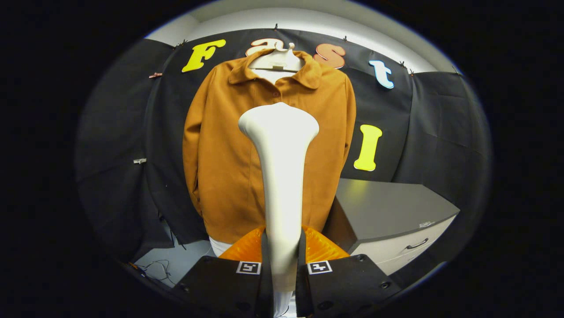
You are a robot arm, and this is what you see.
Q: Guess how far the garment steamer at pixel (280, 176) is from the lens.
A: 11.9 centimeters
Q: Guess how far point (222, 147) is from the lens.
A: 31.2 centimeters
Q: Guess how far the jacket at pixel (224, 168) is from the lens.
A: 32.2 centimeters
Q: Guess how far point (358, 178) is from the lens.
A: 81.2 centimeters
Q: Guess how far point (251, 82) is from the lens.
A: 27.9 centimeters
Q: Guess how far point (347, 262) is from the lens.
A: 6.2 centimeters
